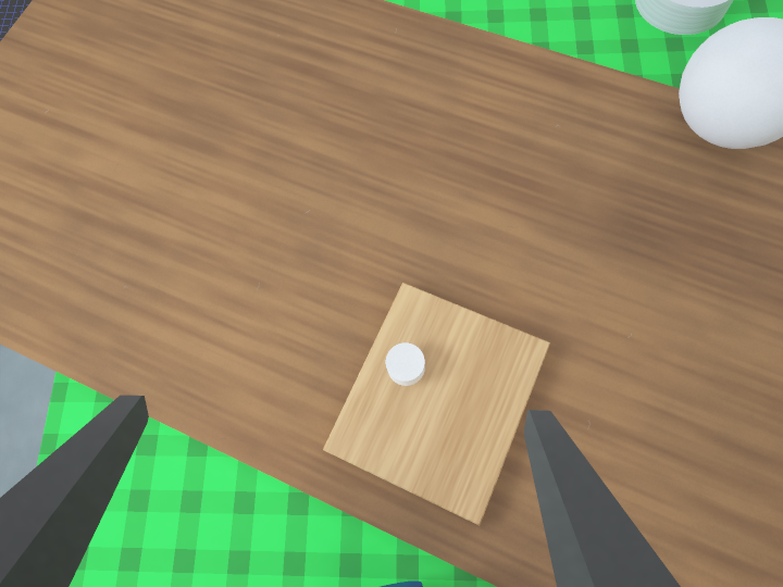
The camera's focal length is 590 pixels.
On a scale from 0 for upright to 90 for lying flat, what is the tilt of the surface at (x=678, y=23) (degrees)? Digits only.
0
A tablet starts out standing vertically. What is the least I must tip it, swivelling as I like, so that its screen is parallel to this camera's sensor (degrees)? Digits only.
71
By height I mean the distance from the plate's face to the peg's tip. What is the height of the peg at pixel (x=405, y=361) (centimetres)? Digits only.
1.1
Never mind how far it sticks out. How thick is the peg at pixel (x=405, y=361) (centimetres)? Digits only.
1.6
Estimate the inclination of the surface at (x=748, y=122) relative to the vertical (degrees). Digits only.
16
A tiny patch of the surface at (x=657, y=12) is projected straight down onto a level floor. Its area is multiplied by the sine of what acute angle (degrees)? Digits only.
0
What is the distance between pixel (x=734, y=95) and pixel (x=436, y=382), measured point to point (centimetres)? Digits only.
17.7
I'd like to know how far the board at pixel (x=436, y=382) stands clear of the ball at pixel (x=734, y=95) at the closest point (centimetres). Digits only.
12.2
